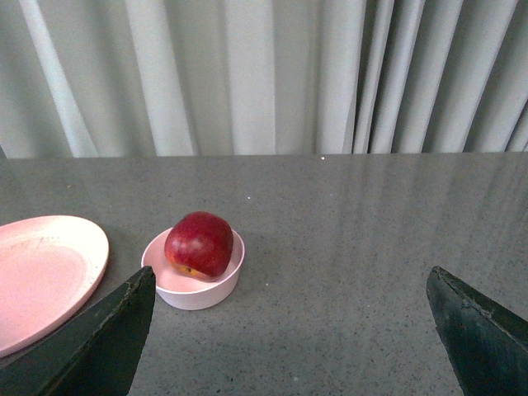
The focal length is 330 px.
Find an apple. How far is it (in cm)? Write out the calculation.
Position in the image: (199, 243)
Opposite edges: (187, 275), (212, 214)
Size in pixels = sqrt((212 - 187)^2 + (275 - 214)^2) = 66 px
Physical size: about 7.7 cm
Distance from the camera = focal length * physical size / size in pixels = 330 * 7.7 / 66 = 38.5 cm
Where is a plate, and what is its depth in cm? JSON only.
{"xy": [54, 256], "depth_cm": 45.3}
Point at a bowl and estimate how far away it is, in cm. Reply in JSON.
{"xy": [200, 296], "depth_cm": 35.5}
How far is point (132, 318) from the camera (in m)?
0.084
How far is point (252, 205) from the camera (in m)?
0.561
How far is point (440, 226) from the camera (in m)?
0.506
